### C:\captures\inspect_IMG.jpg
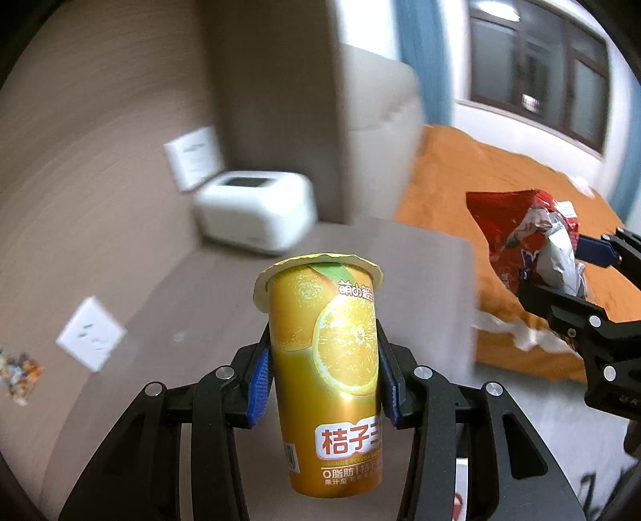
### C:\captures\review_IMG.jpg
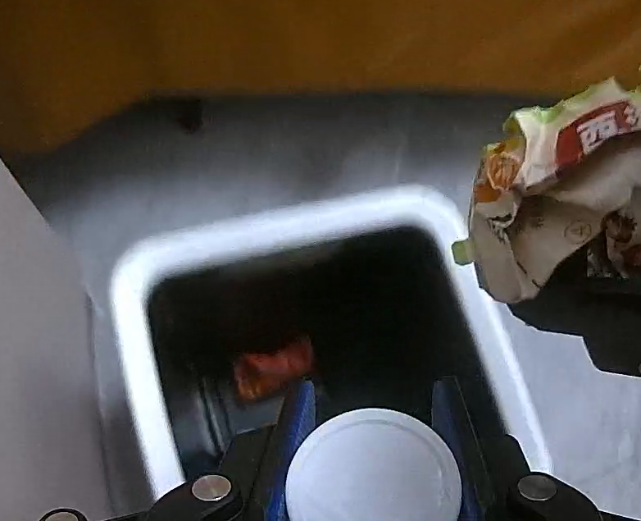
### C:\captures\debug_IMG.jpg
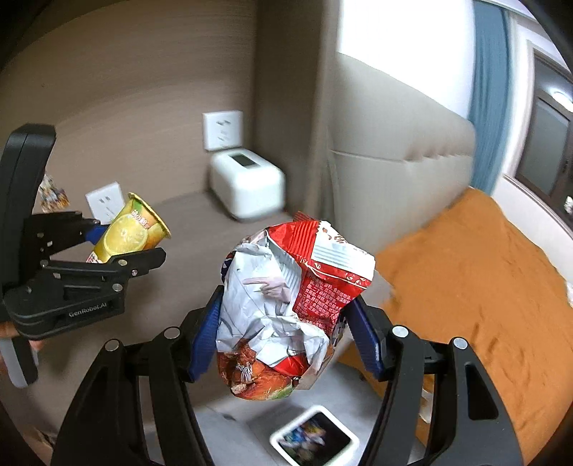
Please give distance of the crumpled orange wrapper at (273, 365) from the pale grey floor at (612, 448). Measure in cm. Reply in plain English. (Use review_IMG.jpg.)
Around 45.6 centimetres.
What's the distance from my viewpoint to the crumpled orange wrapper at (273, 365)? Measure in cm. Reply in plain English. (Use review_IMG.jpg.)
Looks like 49.5 centimetres.
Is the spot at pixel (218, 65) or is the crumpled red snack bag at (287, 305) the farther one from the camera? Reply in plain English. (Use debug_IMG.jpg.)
My answer is the spot at pixel (218, 65).
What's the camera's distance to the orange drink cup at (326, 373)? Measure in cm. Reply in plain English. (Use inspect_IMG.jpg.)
7.4 centimetres.
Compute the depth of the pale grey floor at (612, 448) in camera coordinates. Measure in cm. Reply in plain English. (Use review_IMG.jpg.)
Roughly 55.2 centimetres.
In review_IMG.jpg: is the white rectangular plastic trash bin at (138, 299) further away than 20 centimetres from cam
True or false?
true
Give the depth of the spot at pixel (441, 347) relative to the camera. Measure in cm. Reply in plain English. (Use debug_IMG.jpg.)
It's roughly 6.3 centimetres from the lens.
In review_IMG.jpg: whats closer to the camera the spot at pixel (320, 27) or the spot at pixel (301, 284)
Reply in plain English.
the spot at pixel (301, 284)
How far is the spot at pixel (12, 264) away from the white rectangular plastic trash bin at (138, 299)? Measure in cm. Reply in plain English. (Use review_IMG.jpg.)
Just about 12.2 centimetres.
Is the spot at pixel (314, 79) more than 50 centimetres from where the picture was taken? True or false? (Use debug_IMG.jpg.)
false
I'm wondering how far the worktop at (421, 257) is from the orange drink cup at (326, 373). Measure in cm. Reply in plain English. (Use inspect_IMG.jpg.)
Around 29.7 centimetres.
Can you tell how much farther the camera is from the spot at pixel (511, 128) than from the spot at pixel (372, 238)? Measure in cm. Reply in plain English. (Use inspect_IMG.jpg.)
I'd say 107.4 centimetres.
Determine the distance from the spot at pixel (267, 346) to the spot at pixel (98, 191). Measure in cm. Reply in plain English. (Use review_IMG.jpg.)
It's about 32.1 centimetres.
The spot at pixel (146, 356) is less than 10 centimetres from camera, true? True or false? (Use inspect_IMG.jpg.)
false
